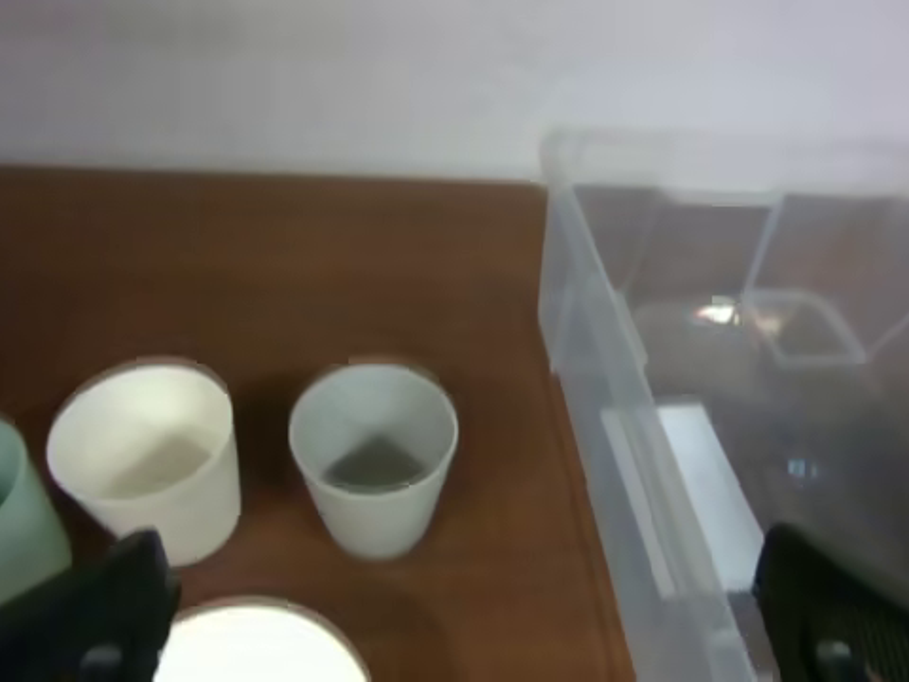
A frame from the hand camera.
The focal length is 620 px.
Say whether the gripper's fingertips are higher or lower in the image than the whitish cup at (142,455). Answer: Lower.
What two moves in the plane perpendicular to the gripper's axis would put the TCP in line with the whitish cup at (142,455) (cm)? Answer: 17.4 centimeters left; 12.4 centimeters down.
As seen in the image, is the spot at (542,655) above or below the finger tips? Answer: Below.
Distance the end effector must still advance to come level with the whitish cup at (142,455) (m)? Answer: 0.193 meters.
